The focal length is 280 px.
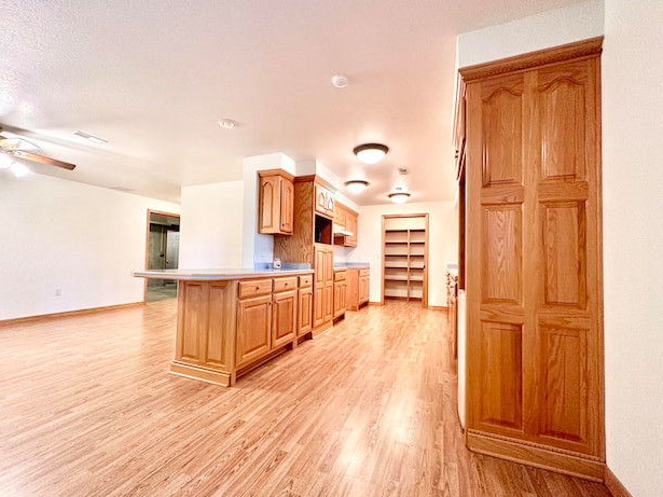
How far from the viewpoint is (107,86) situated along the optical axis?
2.32 meters

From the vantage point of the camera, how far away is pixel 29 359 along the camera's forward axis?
9.38 feet

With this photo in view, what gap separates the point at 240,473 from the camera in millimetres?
1386

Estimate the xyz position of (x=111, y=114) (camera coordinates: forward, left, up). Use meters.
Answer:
(2.79, 2.23, 1.35)

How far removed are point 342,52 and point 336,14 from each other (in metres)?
0.30

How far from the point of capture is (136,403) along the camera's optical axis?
2.04 meters

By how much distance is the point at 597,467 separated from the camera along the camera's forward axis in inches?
54.7

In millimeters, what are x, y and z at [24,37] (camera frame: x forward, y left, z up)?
(1759, 1961, 1347)

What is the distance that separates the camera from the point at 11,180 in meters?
4.39

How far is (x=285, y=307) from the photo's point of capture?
3.23 metres

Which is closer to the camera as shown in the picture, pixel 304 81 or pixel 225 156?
pixel 304 81

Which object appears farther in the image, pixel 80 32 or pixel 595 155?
pixel 80 32

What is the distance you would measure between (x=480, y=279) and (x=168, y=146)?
389 centimetres

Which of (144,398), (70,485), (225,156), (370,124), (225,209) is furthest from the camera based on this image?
(225,209)

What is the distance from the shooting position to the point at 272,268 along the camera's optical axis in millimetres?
3997

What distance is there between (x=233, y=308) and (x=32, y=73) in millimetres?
2398

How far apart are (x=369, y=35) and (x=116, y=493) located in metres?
2.78

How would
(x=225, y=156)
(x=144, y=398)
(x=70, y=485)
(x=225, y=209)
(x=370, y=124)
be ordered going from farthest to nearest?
1. (x=225, y=209)
2. (x=225, y=156)
3. (x=370, y=124)
4. (x=144, y=398)
5. (x=70, y=485)

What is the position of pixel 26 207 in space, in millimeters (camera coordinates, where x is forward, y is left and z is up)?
(4565, 5075, 679)

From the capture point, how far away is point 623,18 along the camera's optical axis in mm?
1301

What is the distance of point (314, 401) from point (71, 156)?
4.79m

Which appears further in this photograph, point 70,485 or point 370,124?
point 370,124

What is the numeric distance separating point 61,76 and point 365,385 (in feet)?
11.6
